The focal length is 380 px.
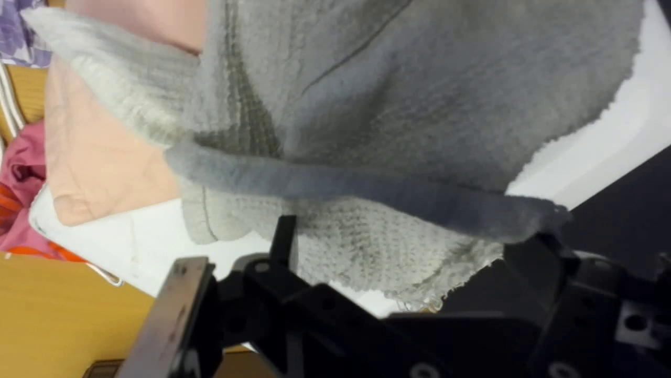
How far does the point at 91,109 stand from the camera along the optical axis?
21.7 cm

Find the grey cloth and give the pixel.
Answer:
(419, 94)

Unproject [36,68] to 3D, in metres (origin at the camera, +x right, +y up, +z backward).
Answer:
(-0.272, 0.110, -0.351)

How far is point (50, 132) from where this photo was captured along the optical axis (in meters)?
0.233

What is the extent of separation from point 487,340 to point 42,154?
0.421 metres

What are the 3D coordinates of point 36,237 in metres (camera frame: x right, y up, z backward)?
(-0.276, -0.044, -0.356)

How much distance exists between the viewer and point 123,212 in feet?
0.826

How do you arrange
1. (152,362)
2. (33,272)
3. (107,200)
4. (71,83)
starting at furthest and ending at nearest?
(33,272)
(107,200)
(71,83)
(152,362)

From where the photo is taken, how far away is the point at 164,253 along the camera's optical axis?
0.269 m

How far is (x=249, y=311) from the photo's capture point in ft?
0.343

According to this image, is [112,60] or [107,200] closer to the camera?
[112,60]

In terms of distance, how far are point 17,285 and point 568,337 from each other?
615mm

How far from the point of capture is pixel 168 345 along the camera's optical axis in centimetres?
8.0

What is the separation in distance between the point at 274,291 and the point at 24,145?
38.5 centimetres

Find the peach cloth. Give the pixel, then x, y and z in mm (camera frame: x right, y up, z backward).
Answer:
(105, 168), at (-140, 13, -235)

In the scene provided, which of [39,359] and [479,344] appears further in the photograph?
[39,359]

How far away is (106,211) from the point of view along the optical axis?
9.84 inches

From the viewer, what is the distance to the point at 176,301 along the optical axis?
94 millimetres

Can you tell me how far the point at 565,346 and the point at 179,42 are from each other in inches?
7.83
